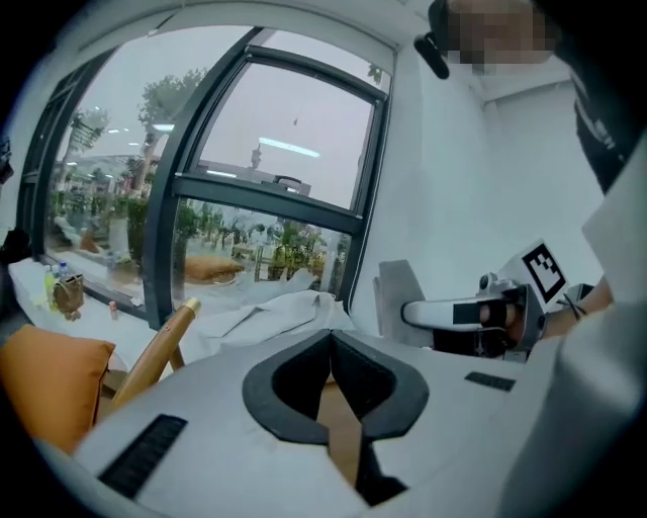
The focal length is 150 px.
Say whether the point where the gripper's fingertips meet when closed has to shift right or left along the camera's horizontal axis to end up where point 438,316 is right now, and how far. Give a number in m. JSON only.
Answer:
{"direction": "right", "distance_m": 0.102}

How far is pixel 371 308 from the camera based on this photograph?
0.604 metres

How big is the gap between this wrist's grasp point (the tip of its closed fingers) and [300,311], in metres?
0.512

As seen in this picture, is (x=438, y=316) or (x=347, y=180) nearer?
(x=438, y=316)

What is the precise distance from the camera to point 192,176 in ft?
1.461

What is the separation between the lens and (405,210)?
52.0 centimetres

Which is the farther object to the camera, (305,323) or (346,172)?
(346,172)

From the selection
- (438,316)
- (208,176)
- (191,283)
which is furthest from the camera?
(191,283)

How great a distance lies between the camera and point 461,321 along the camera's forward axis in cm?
10.8

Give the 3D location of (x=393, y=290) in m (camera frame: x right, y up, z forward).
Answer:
(0.075, -0.039, 0.160)

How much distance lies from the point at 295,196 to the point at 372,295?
0.519 meters

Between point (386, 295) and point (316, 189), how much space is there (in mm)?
613

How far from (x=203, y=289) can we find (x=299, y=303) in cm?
50.8

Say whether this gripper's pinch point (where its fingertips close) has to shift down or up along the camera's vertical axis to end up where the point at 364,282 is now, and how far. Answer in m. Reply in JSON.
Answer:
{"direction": "down", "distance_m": 0.064}

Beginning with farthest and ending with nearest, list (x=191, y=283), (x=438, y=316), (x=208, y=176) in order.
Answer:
(x=191, y=283) > (x=208, y=176) > (x=438, y=316)

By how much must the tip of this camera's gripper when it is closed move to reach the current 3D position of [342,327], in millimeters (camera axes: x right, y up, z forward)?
(46, -187, 378)

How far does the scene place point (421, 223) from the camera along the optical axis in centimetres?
47.2

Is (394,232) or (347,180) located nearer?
(394,232)

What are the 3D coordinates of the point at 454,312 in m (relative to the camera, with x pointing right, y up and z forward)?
(0.121, -0.053, 0.114)

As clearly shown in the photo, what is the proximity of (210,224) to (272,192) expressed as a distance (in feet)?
1.056

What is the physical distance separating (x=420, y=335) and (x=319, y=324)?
1.339ft

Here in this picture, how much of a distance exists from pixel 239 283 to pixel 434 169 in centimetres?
95.5

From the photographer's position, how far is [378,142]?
65.8cm

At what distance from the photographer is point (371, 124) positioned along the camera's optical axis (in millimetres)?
659

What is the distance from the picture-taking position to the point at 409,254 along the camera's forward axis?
19.74 inches

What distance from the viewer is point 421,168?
46.1 cm

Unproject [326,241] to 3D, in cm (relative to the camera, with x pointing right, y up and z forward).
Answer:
(-0.1, 7.6, 76.1)
